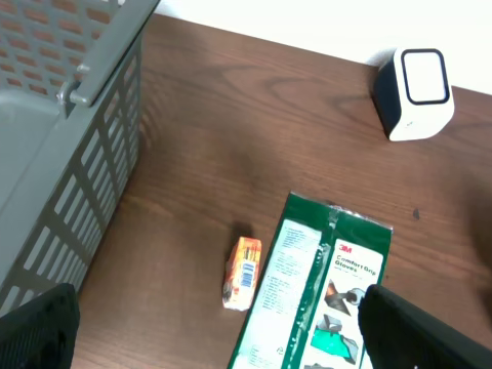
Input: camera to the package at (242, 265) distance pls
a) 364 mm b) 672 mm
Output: a
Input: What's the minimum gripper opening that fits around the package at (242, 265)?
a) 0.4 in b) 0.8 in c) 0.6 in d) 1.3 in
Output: d
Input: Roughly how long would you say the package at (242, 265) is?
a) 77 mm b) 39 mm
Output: a
